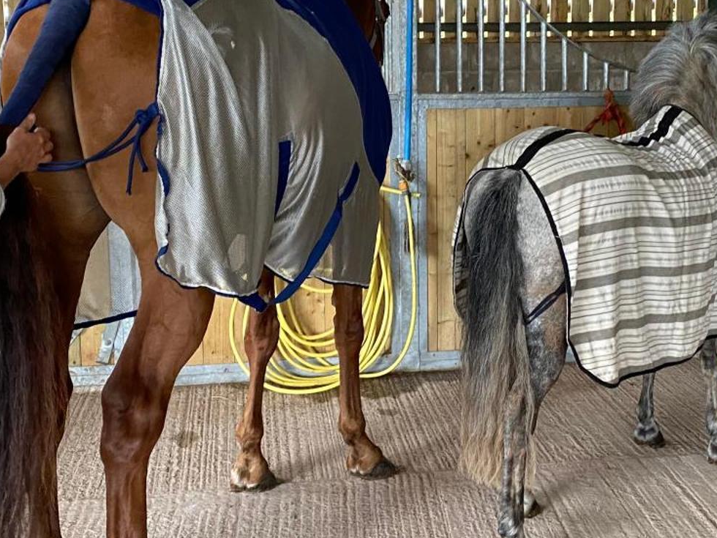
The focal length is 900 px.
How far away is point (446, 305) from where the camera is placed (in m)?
3.62

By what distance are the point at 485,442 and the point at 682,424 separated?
1.14m

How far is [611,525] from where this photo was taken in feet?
7.55

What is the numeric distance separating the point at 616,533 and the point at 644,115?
119cm

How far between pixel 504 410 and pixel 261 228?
0.80 m

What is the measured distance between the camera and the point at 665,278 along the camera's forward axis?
2.25 metres

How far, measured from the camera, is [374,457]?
265 cm

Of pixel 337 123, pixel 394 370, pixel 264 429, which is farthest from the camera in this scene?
pixel 394 370

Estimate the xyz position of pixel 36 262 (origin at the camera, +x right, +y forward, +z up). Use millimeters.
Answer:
(-575, 1662, 15)

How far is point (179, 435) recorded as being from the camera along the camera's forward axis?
9.82 ft

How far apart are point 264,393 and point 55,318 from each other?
5.52ft

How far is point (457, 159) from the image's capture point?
11.5 ft

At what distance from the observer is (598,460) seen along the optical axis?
271 cm

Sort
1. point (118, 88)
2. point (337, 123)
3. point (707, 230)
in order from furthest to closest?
point (707, 230) → point (337, 123) → point (118, 88)

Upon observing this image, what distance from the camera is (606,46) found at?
24.8ft

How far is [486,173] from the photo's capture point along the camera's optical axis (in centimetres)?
220

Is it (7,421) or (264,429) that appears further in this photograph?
(264,429)

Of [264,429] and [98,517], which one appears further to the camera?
[264,429]

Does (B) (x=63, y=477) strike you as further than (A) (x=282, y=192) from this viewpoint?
Yes

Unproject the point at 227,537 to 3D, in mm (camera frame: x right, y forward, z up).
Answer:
(-318, 2304, -660)

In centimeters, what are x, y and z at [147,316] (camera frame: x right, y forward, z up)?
(-39, 171, -9)

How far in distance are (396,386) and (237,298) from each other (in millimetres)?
1896

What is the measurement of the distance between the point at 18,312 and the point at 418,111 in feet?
6.95
